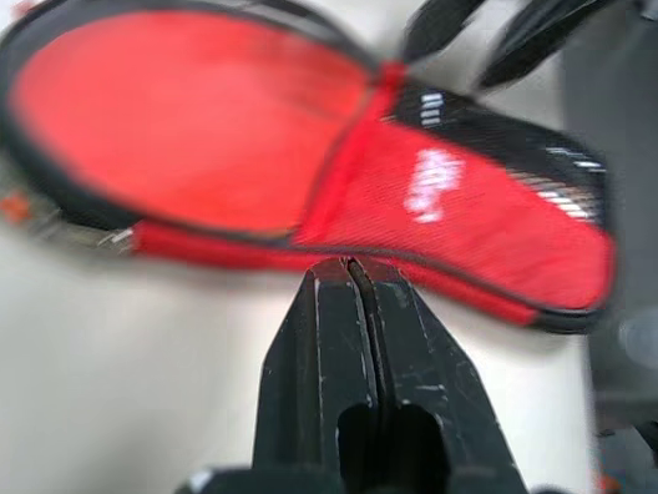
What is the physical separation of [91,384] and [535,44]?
212 millimetres

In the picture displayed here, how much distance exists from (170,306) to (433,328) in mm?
114

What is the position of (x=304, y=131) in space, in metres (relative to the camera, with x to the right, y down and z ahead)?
(-0.011, -0.049, 0.209)

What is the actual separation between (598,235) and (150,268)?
17.6cm

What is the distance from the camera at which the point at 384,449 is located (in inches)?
2.53

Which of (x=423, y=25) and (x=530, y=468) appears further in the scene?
(x=423, y=25)

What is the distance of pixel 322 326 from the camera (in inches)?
2.76

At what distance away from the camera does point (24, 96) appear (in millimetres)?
177

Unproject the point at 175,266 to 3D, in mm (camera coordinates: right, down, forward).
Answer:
(-55, 7, 173)

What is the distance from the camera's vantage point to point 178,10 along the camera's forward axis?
235mm

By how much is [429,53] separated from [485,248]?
0.126 metres

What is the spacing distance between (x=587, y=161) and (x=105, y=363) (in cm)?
21.5

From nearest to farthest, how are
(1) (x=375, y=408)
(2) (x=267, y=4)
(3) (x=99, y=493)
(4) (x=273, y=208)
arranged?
(1) (x=375, y=408) < (3) (x=99, y=493) < (4) (x=273, y=208) < (2) (x=267, y=4)

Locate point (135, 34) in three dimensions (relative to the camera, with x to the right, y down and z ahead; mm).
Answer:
(-88, -97, 217)

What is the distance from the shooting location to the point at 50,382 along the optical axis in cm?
14.4

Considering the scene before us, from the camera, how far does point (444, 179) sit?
0.203 metres

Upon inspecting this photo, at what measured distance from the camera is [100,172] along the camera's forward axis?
0.543ft

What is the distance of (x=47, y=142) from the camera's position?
167 mm

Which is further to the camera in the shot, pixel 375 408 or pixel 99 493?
pixel 99 493

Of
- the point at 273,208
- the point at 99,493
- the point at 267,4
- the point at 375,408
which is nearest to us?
the point at 375,408

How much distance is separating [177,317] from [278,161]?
7.2 cm

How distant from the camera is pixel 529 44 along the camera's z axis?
20.7 cm

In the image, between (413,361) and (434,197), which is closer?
(413,361)
